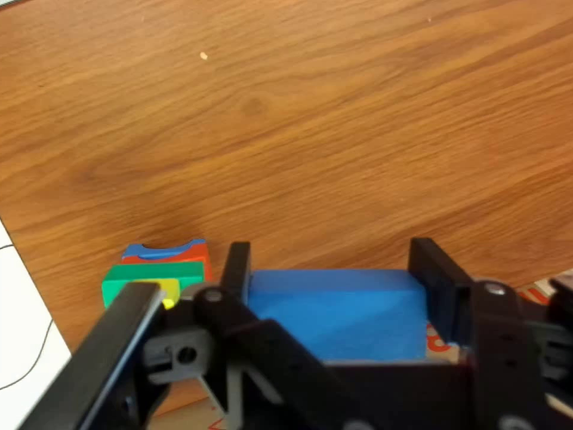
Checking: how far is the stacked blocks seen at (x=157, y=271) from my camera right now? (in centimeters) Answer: 26.6
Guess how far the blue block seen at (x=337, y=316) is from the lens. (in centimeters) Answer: 14.2
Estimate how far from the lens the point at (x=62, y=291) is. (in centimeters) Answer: 34.2
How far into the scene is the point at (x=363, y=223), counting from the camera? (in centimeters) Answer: 35.9
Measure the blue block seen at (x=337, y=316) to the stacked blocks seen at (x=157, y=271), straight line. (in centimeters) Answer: 15.7
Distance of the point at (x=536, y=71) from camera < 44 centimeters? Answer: Yes
